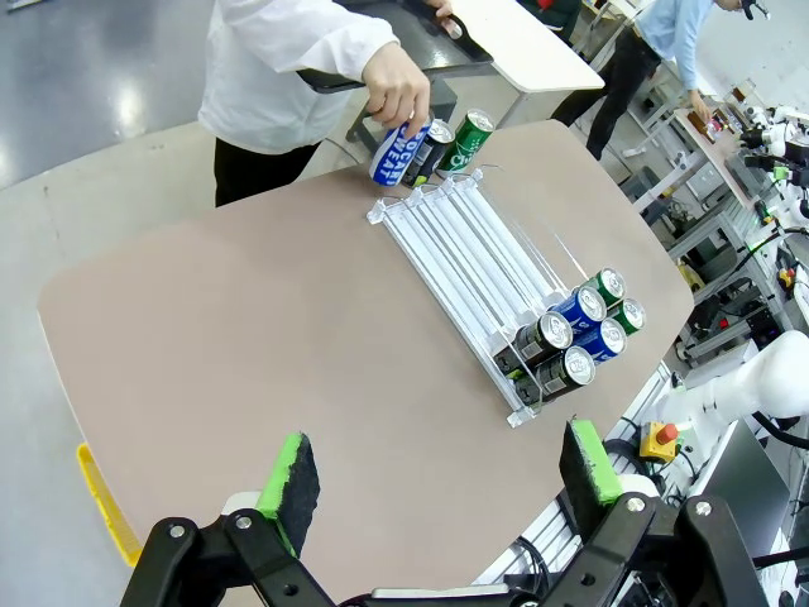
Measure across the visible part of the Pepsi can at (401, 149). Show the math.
Real size ≈ 4.8 cm
Opposite edges: (384, 139), (414, 156)
Apparent size = √((414 - 384)² + (156 - 139)²) = 34 px
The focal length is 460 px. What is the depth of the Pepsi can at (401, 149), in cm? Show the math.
Distance from the camera = focal length · real size / apparent size = 460 · 4.8 / 34 = 64.9 cm
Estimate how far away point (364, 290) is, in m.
0.627
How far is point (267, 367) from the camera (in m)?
0.529
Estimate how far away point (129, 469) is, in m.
0.414
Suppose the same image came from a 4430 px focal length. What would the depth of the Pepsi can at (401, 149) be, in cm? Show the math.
Distance from the camera = focal length · real size / apparent size = 4430 · 4.8 / 34 = 625.4 cm
